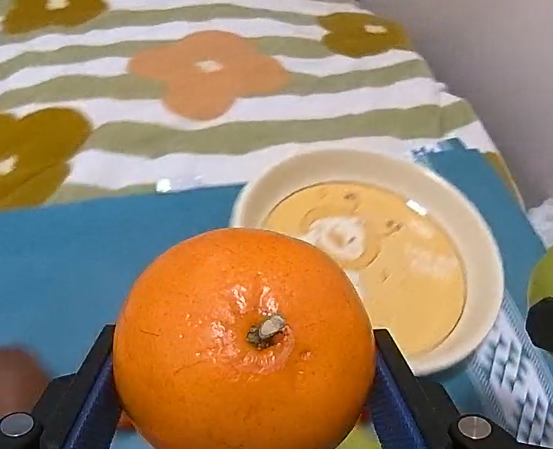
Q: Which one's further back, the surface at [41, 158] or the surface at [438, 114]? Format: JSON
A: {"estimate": "surface at [438, 114]"}
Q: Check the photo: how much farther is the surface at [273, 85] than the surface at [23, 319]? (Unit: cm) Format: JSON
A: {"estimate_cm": 54.1}
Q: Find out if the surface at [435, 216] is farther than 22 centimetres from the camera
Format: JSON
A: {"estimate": true}
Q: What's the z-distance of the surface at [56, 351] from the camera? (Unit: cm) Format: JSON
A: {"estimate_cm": 26.0}
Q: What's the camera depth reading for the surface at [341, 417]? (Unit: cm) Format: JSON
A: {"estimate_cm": 8.8}
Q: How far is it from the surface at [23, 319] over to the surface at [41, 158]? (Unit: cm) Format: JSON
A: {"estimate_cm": 41.5}
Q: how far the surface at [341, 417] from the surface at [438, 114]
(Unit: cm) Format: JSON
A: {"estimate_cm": 79.4}
